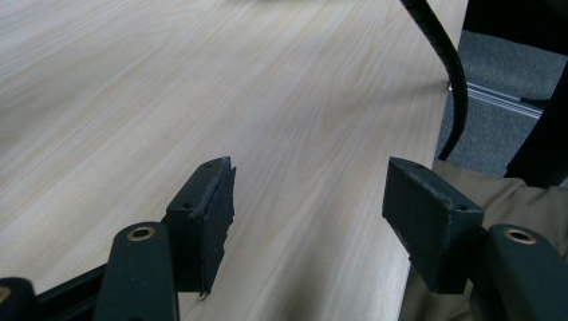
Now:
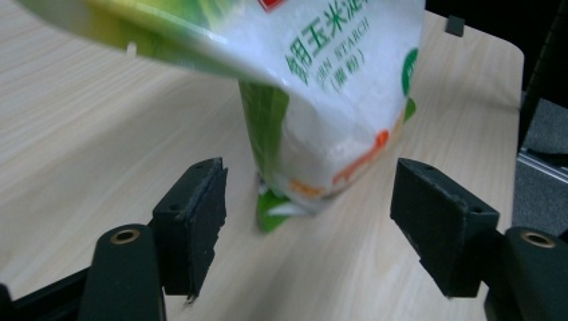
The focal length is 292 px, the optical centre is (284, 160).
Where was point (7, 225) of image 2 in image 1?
[14, 121]
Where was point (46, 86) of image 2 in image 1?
[34, 29]
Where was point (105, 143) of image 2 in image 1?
[89, 64]
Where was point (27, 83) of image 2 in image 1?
[17, 28]
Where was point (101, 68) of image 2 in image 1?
[80, 13]
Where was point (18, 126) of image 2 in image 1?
[13, 57]
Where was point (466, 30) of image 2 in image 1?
out of view
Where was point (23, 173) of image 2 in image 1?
[22, 88]
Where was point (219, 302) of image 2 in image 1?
[190, 158]
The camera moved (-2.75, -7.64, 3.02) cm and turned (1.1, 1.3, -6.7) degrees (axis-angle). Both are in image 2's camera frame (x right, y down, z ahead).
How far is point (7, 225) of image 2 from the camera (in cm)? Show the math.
In image 1: (14, 121)
Lens distortion: small
Without the rotation = (14, 121) rotated by (-1.1, -1.3, 6.7) degrees = (9, 94)
Parallax in y = 94 - 225 = -131 px
Pixels from centre = 94 - 160 = -66 px
Depth = (focal length * move down - pixels from centre * move ahead) / parallax = (292 * (-7.64) - (-66) * 3.02) / (-131) = (-2230.88 - (-199.32)) / (-131) = -2031.56 / (-131) = 15.5 cm
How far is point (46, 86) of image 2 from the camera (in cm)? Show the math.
In image 1: (34, 29)
Lens distortion: small
Without the rotation = (34, 29) rotated by (-1.1, -1.3, 6.7) degrees = (42, 4)
Parallax in y = 4 - 86 = -82 px
Pixels from centre = 4 - 160 = -156 px
Depth = (focal length * move down - pixels from centre * move ahead) / parallax = (292 * (-7.64) - (-156) * 3.02) / (-82) = (-2230.88 - (-471.12)) / (-82) = -1759.76 / (-82) = 21.5 cm
